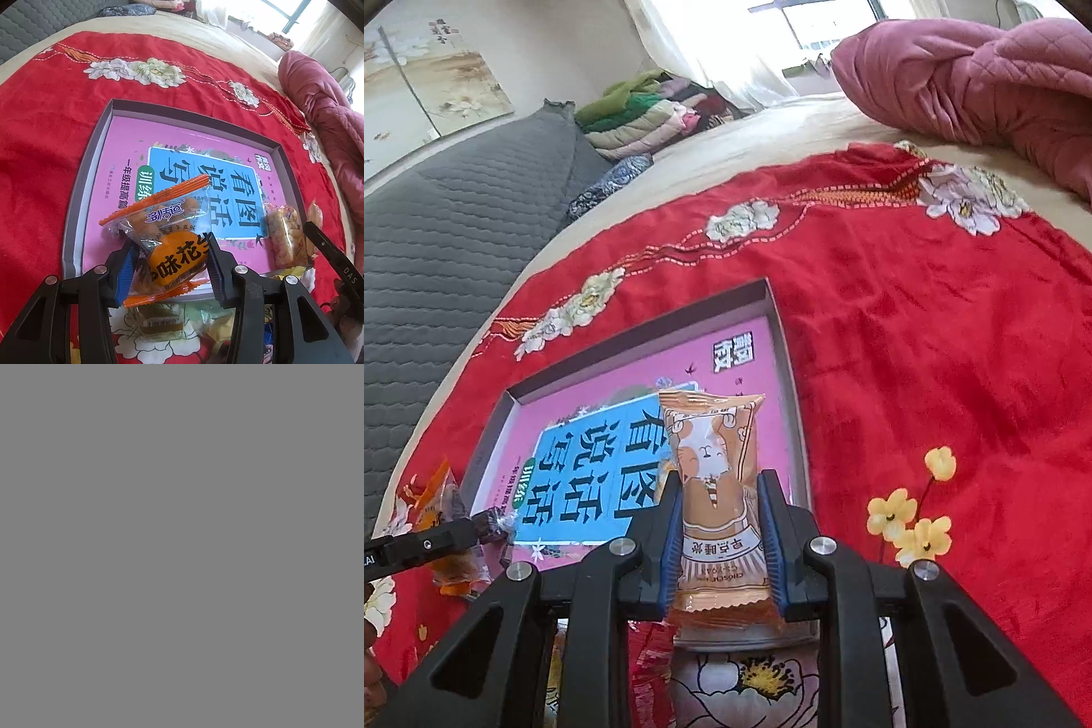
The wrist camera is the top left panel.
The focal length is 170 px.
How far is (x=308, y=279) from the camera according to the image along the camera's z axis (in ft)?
0.632

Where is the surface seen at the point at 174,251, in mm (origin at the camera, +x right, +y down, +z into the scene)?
(-4, 40, 95)

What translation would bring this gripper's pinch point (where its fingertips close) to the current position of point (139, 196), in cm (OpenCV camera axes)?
(-3.7, -2.7, 4.8)

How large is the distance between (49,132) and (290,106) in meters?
0.582

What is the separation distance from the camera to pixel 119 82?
0.258m

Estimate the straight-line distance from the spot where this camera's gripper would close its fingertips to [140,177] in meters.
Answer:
0.086

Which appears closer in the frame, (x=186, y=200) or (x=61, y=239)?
(x=186, y=200)

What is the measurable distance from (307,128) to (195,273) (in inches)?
20.31

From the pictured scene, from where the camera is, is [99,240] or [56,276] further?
[99,240]

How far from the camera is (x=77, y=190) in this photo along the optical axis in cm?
13.3

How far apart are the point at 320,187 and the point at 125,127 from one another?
1.527 feet

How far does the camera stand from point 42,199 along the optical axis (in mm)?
134

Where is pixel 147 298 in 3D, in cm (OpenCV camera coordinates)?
(-2.2, 7.4, 9.1)

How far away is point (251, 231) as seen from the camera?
0.664 ft

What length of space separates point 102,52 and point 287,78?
2.329 ft

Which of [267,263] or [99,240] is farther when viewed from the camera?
[267,263]

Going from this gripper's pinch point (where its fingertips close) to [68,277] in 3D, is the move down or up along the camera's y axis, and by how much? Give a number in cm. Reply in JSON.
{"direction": "down", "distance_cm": 2.8}

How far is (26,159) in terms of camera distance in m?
0.135

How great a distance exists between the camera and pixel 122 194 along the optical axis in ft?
0.562

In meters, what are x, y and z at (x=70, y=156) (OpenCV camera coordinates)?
(-0.120, -0.029, 0.157)

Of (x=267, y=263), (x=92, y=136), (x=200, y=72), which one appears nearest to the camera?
(x=92, y=136)

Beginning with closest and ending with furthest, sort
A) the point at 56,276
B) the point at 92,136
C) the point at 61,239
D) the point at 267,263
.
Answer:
1. the point at 56,276
2. the point at 61,239
3. the point at 92,136
4. the point at 267,263

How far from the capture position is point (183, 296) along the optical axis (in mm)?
119

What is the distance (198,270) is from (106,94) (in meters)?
0.270

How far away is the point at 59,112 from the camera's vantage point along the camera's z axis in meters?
0.178

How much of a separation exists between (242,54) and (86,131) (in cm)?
92.1

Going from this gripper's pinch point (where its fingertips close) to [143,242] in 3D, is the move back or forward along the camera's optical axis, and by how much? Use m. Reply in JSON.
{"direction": "back", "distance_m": 0.033}
